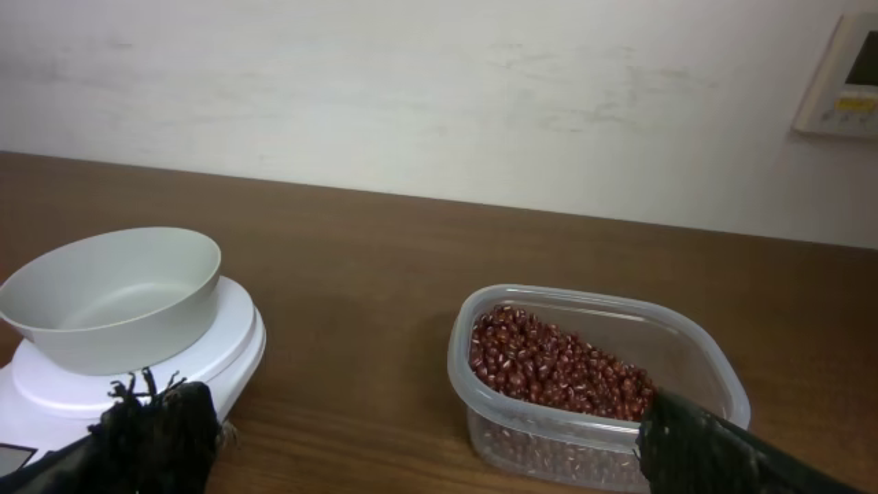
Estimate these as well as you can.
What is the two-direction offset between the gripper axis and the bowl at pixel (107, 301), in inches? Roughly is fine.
9 in left, 4 in down
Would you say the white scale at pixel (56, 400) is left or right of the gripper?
Left
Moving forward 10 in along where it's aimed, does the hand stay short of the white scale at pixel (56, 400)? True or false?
False
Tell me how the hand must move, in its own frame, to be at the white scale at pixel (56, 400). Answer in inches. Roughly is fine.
9 in left, 4 in down, 5 in forward
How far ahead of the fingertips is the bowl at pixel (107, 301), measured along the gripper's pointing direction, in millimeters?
Approximately 203 mm
